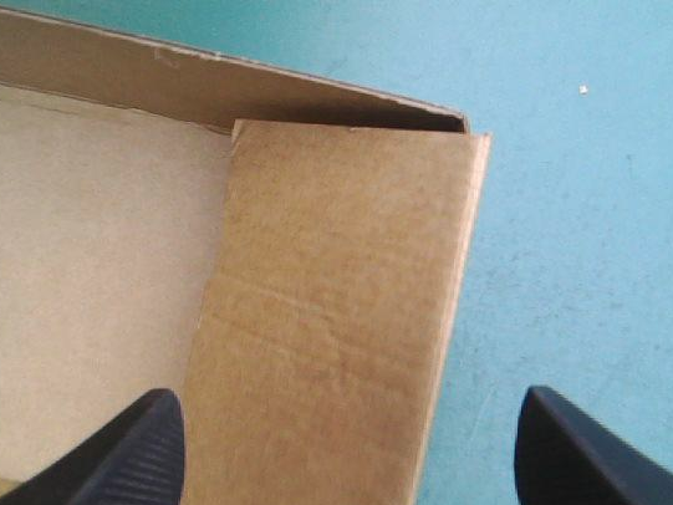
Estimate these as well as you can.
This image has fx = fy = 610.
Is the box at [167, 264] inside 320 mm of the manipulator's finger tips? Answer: yes
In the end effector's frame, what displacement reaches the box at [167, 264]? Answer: left: 80 mm, down: 24 mm and forward: 162 mm
